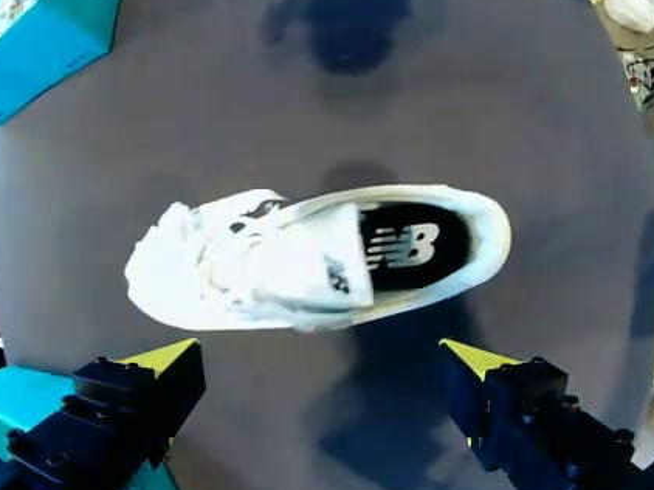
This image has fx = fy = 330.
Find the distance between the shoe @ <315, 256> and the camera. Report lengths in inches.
The depth is 7.1 inches.
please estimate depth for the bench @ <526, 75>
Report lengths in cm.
25.5 centimetres from the camera.
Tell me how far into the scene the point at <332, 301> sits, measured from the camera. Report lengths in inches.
7.0 inches from the camera.
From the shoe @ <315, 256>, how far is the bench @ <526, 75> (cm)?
Just about 28.3 centimetres.
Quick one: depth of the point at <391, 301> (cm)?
About 19.1 centimetres from the camera.
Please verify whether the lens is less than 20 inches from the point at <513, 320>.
yep
